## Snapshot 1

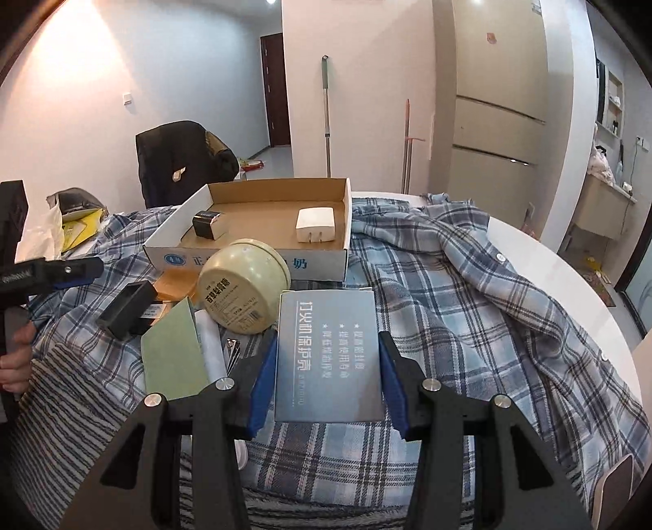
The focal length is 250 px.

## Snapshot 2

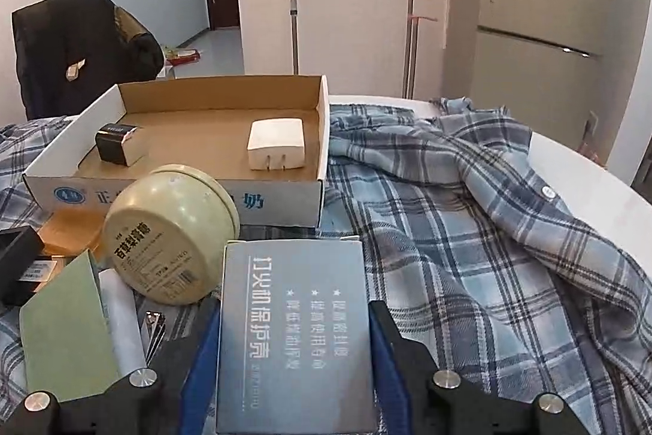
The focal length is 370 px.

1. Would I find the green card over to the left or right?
Left
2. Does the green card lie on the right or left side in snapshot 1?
Left
